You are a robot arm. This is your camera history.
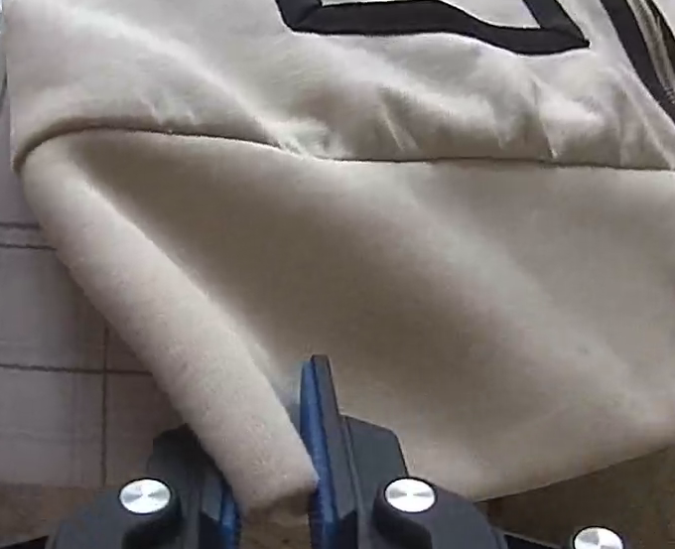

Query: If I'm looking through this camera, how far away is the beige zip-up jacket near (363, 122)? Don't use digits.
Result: One hundred fifty-seven millimetres.
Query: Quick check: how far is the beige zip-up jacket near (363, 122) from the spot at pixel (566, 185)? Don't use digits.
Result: Sixty-four millimetres.
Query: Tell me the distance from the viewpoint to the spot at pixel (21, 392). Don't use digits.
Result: One hundred seventeen millimetres.
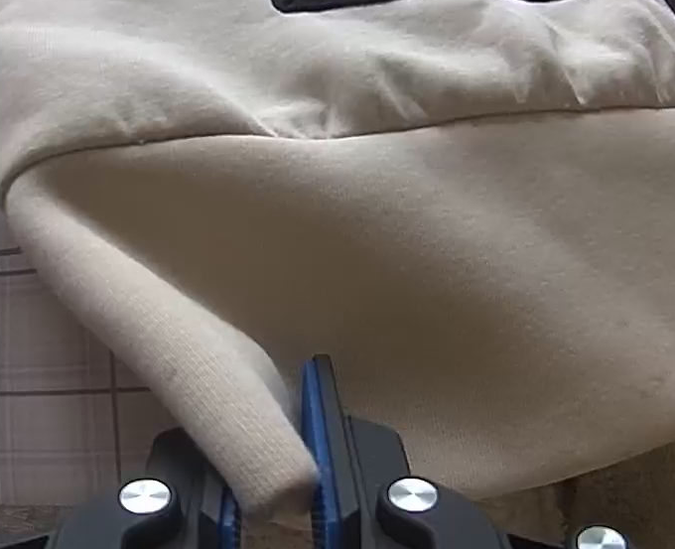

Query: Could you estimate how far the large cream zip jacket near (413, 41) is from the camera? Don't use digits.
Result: One hundred fifty-six millimetres.
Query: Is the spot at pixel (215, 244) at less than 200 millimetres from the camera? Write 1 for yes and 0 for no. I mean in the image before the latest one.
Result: 1
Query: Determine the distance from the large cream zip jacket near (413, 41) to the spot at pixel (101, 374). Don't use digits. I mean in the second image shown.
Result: One hundred fifteen millimetres.
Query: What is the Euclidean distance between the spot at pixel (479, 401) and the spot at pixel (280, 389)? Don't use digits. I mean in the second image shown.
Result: Forty-four millimetres.
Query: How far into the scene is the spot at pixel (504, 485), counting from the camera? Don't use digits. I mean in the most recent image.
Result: One hundred twenty-two millimetres.
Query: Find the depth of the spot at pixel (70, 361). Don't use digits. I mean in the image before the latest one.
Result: One hundred twenty-three millimetres.
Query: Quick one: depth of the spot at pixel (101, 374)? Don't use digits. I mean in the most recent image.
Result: One hundred twenty-two millimetres.
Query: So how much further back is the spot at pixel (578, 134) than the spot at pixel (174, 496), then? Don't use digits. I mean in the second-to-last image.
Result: Ninety-eight millimetres.
